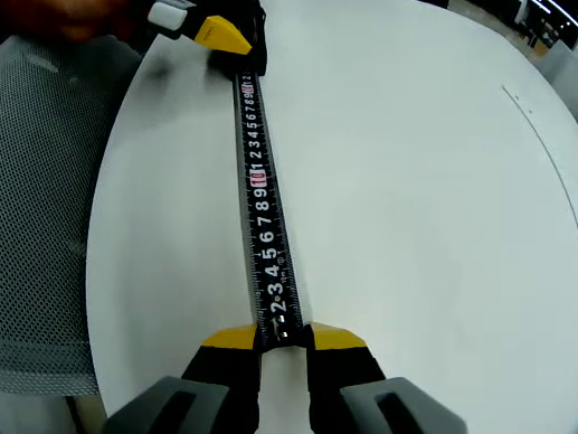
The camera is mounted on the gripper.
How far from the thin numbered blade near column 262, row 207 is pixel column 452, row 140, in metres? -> 0.194
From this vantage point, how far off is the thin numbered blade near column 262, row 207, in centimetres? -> 14.0
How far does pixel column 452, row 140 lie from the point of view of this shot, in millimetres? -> 184
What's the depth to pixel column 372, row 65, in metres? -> 0.224
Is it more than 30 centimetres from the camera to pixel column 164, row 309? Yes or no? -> No
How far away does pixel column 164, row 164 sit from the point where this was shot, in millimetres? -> 174
